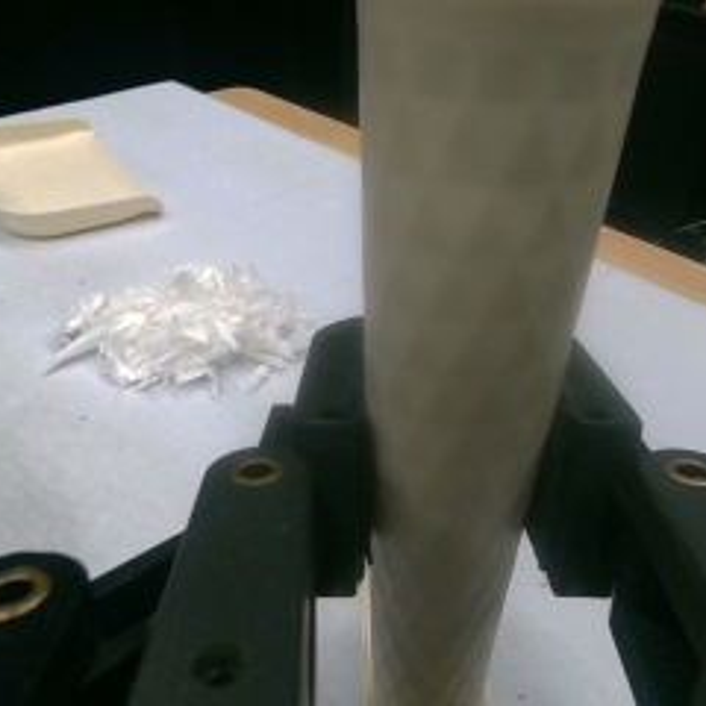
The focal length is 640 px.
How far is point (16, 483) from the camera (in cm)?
26.5
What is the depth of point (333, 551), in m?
0.082
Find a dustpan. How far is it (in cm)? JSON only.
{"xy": [51, 177], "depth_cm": 47.7}
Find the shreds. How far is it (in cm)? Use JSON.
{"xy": [183, 325], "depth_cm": 31.7}
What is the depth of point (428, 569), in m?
0.088
